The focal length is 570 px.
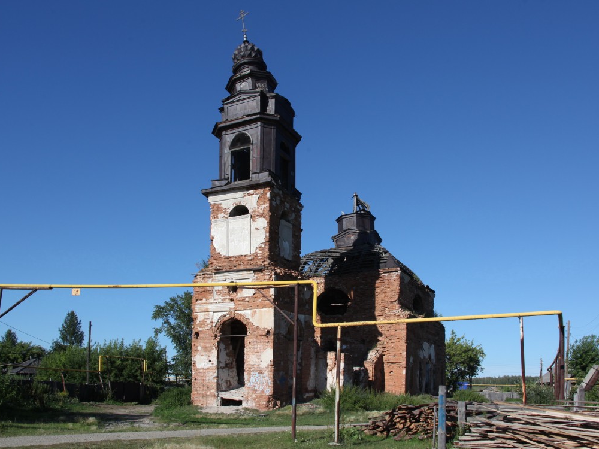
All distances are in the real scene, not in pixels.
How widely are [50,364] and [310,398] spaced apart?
27.0 m

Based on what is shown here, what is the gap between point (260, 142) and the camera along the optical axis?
23261 mm

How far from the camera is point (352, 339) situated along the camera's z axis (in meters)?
26.8

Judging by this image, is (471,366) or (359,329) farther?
(471,366)

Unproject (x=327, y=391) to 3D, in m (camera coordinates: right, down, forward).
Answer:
(1.05, 6.17, 20.94)

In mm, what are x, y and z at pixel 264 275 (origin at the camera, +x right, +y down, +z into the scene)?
(-1332, 1942, 21514)

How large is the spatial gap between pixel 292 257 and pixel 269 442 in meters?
11.4

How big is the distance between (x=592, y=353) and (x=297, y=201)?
25896 millimetres

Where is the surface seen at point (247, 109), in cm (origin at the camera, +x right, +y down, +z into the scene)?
(-222, -486, 2402)

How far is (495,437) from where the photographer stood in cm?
1103

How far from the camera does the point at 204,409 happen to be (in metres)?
20.7

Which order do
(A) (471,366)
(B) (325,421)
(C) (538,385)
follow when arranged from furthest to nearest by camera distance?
(A) (471,366) > (C) (538,385) > (B) (325,421)

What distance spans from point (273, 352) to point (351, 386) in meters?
3.31

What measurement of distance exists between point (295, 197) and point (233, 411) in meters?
9.23

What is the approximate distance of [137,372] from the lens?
105 ft

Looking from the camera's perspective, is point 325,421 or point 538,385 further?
point 538,385

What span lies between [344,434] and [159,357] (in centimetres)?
2215

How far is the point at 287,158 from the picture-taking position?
2474 cm

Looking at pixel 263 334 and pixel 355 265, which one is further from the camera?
pixel 355 265

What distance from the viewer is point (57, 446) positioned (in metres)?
12.2

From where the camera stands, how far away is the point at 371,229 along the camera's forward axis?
1403 inches

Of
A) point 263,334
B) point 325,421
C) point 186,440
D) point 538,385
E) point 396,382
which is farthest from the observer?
point 538,385

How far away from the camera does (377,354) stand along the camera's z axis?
83.3 ft
